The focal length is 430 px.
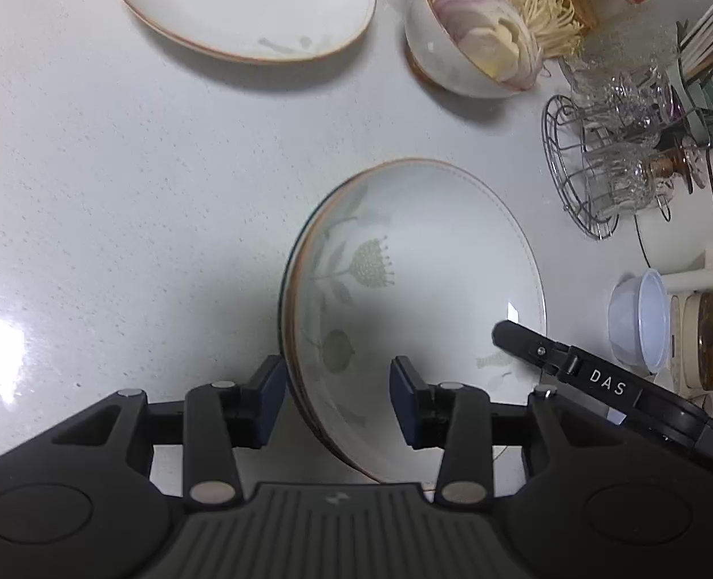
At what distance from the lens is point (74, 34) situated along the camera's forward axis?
174mm

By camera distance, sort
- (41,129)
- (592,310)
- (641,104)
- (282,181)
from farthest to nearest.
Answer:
(592,310), (641,104), (282,181), (41,129)

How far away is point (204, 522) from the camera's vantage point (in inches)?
2.09

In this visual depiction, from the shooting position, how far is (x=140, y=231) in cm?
19.3

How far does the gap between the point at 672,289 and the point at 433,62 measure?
43.2cm

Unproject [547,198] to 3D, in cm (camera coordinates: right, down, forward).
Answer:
(18.3, -8.5, 37.6)

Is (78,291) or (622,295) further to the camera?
(622,295)

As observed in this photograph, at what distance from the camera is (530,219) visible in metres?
0.356

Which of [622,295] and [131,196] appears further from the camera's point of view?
[622,295]

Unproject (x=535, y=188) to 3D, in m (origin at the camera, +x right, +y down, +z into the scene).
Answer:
(0.166, -0.092, 0.367)

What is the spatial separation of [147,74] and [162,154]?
5.2 cm

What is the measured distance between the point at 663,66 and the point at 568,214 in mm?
255

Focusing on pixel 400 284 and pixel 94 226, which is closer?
pixel 94 226

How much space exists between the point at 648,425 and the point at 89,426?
216 millimetres

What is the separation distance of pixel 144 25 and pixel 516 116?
0.328 metres

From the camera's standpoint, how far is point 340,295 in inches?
9.08

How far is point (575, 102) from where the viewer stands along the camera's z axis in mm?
406

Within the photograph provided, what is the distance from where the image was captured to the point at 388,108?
0.285m

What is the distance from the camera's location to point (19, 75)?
0.157 m

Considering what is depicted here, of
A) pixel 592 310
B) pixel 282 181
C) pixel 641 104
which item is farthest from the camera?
pixel 592 310

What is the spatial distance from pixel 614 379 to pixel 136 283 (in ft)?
0.785

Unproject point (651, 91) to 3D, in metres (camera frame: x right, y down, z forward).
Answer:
(0.300, -0.193, 0.321)

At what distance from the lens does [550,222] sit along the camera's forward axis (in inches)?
14.74
